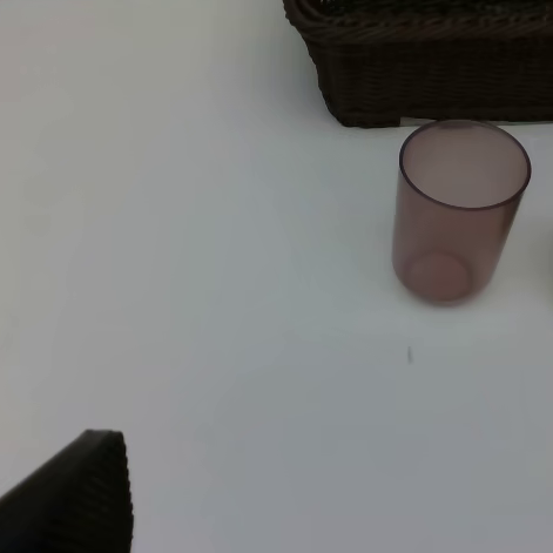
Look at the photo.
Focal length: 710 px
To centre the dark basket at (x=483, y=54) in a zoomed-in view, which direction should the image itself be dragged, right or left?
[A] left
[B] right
[A] left
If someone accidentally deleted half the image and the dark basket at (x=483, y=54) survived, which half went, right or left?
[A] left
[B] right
[A] left
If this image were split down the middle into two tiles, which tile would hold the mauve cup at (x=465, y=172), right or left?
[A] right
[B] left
[A] right
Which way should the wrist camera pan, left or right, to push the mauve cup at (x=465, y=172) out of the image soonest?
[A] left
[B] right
[A] left
